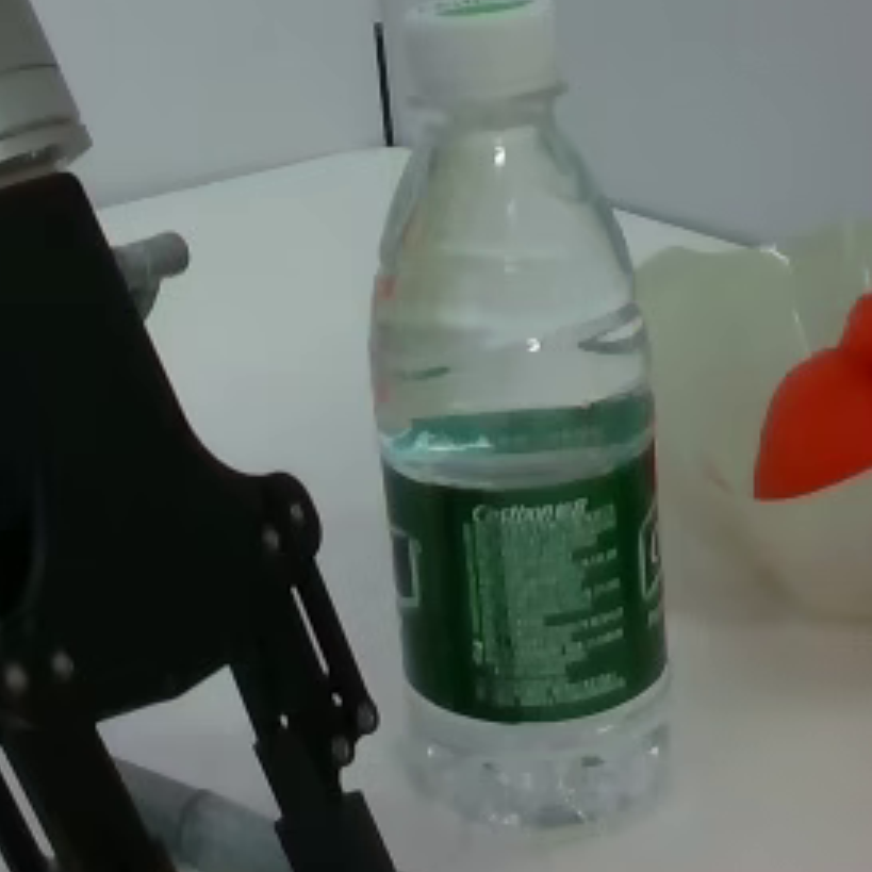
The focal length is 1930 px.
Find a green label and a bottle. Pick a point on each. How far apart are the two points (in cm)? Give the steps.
Green label: at (531, 589), depth ≈ 40.9 cm
Bottle: at (509, 343), depth ≈ 40.0 cm
Offset across the image ≈ 5.3 cm
Depth offset = 40.9 - 40.0 = 0.9 cm
Distance = √(offset across the image² + depth offset²) = √(5.3² + 0.9²) = 5.4 cm
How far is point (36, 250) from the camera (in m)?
0.339
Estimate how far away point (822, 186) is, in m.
0.778
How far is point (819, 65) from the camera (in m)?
0.764
